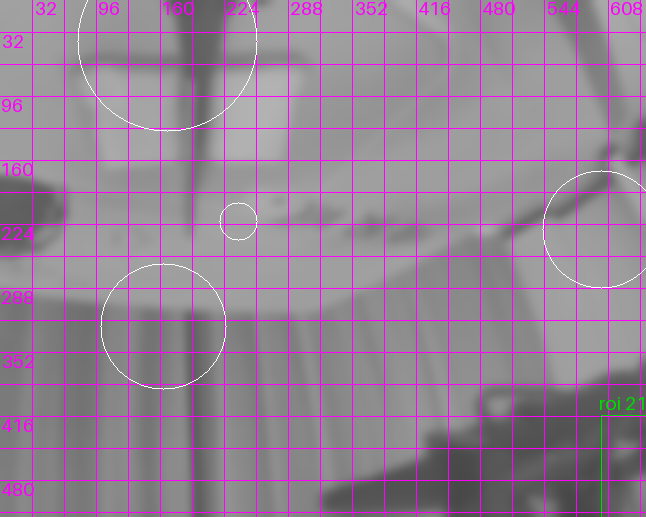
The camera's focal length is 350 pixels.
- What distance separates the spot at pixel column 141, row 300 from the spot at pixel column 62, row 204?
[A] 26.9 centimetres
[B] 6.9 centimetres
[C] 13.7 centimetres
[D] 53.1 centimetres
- A
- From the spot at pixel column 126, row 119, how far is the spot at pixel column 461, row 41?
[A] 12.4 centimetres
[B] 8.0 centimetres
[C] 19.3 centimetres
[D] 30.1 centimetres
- C
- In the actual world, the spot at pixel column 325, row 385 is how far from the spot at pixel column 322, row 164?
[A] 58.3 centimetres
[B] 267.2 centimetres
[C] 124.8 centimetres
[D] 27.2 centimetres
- C
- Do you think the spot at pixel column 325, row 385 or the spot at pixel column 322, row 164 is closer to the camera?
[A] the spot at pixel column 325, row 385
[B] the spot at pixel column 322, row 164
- B
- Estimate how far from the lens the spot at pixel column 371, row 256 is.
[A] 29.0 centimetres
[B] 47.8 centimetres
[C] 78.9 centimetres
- B
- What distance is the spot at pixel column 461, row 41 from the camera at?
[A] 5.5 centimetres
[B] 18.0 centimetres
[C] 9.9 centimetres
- B
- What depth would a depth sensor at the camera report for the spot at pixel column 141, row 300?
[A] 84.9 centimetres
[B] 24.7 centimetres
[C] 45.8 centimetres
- C
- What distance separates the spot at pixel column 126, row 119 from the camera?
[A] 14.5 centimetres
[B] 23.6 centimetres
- A
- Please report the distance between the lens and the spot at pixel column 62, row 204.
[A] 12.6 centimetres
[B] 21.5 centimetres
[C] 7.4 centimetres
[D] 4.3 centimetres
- B
